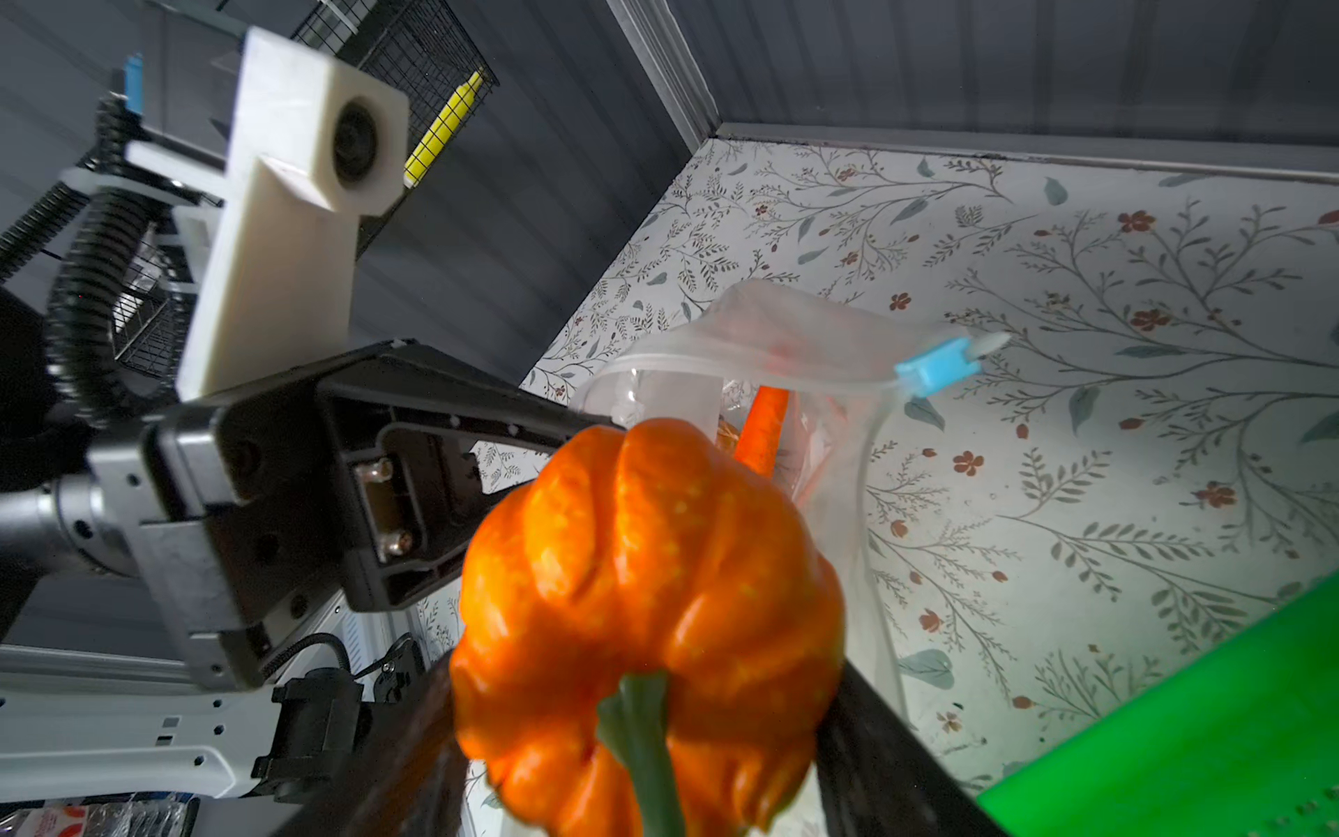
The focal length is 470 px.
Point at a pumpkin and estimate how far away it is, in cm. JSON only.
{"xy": [644, 568], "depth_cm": 7.3}
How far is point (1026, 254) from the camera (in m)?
0.35
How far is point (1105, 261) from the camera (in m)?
0.32
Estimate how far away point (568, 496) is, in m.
0.08
